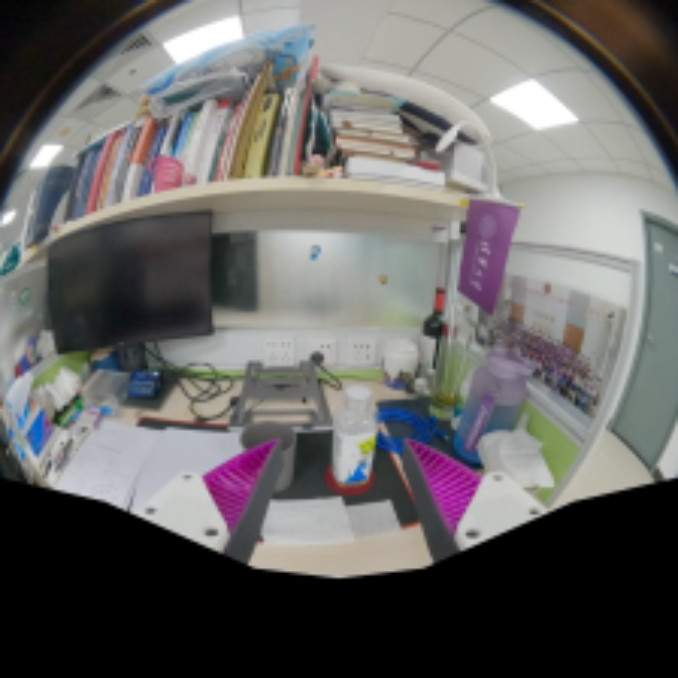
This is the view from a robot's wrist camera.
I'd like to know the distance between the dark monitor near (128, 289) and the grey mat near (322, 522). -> 66.2 centimeters
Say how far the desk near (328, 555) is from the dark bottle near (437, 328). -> 60.1 centimeters
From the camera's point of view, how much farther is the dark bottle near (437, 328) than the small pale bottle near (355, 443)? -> 33.1 centimeters
